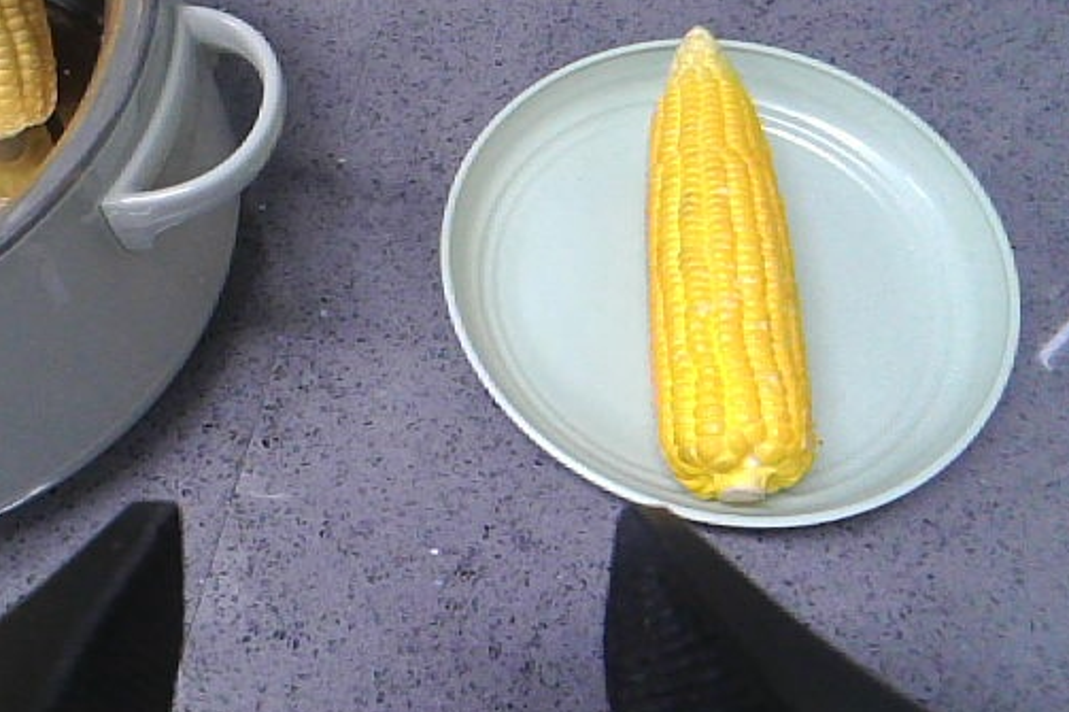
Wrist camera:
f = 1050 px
Scanning the photo from its left edge to its right, does the centre come after or before the green plate at pixel column 906, row 275?
Answer: before
Which side should I shove the corn from, right or left, so it slides out of the frame across the closer side edge?
Answer: left
